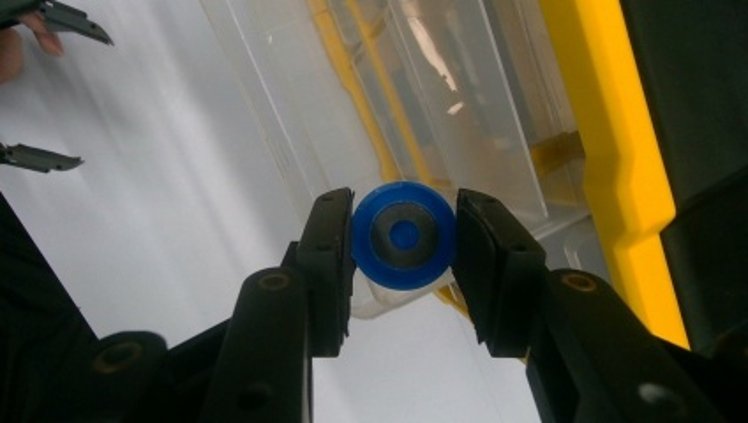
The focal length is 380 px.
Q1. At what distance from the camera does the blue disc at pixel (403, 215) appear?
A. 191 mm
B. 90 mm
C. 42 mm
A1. B. 90 mm

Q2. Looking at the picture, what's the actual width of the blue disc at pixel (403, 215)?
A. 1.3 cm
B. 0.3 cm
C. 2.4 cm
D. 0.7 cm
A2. C. 2.4 cm

